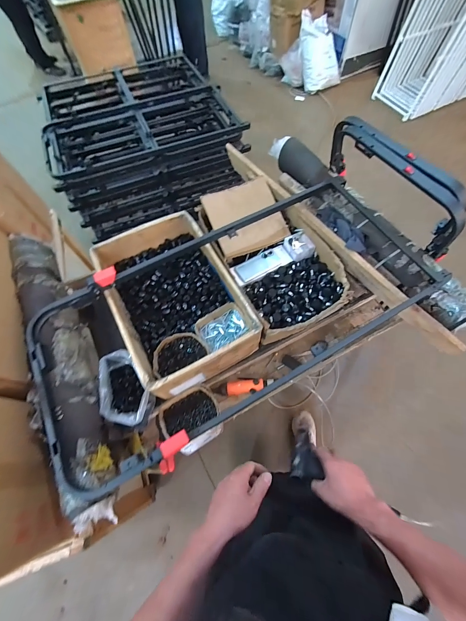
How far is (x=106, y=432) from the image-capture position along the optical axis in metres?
0.69

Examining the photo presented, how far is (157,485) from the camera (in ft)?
4.14

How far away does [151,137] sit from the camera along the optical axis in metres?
1.43

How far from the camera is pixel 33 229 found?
0.95 m

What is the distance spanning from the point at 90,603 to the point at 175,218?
1.63 metres

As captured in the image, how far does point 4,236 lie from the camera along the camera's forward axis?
84.0cm

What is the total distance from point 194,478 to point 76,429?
867mm

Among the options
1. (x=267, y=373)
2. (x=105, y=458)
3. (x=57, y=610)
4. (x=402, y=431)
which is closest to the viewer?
(x=105, y=458)

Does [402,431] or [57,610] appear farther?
[402,431]

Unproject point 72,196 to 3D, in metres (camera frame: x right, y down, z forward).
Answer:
(-0.812, -0.581, 1.349)

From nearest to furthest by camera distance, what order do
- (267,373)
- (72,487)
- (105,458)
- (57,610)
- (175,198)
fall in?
(72,487), (105,458), (267,373), (57,610), (175,198)

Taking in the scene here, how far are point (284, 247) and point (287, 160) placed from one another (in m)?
0.41

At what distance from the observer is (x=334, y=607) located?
0.28 m

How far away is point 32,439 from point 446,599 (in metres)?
0.84

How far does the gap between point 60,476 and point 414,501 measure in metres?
1.62

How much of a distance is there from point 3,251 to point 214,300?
0.65m

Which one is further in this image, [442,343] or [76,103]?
[76,103]

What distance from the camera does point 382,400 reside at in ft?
5.24

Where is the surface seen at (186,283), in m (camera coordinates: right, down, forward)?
(-0.161, -0.095, 0.913)

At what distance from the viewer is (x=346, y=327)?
3.055 ft

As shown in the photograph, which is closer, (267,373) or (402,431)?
(267,373)

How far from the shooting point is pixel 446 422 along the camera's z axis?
4.288 ft

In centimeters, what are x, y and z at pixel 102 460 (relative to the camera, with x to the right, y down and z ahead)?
(-30.3, 34.9, 61.4)
